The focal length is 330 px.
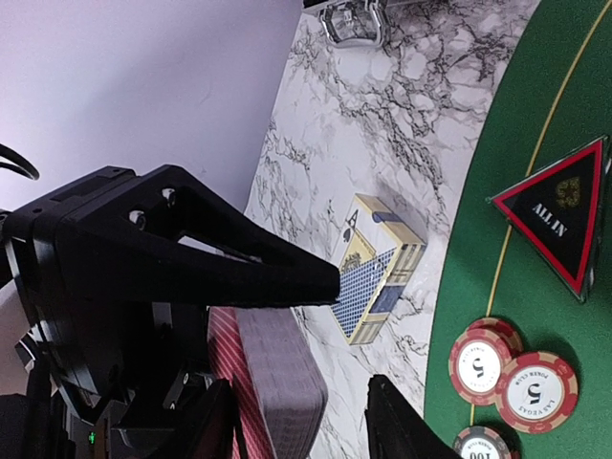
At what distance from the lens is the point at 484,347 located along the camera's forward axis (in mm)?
134

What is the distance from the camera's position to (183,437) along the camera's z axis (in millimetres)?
61

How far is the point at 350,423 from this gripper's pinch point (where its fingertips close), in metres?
0.192

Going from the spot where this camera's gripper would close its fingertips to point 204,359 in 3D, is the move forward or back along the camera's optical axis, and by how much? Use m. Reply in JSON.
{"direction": "forward", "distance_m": 0.053}

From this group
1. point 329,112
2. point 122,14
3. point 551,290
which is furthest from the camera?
point 122,14

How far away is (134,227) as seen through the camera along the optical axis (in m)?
0.080

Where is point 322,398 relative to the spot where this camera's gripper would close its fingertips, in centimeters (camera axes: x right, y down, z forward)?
(0.4, -1.5, -3.0)

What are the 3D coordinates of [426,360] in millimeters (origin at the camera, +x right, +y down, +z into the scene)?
(79, 82, 182)

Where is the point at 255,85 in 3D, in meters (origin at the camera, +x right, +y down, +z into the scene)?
(-0.069, -0.227, 0.494)

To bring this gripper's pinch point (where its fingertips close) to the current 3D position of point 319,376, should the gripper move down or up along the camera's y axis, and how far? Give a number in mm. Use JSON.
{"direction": "up", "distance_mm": 18}

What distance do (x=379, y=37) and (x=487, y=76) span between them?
10.6cm

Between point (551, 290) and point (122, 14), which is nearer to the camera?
point (551, 290)

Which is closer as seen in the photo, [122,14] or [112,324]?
[112,324]

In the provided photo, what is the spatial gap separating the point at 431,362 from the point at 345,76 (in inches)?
10.17

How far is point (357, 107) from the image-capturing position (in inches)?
10.79

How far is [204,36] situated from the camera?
425mm

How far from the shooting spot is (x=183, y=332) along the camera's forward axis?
0.161m

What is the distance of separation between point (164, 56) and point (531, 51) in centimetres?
47.1

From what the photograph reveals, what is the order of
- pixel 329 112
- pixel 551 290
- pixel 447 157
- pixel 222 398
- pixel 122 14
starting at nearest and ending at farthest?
pixel 222 398 < pixel 551 290 < pixel 447 157 < pixel 329 112 < pixel 122 14

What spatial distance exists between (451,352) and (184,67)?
0.497 meters

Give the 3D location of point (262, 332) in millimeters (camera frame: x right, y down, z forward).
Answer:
(-9, 27, 80)

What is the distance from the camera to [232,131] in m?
0.533

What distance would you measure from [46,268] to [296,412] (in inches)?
2.92

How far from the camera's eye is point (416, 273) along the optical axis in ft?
0.655

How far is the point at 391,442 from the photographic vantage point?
0.221 ft

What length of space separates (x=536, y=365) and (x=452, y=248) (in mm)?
82
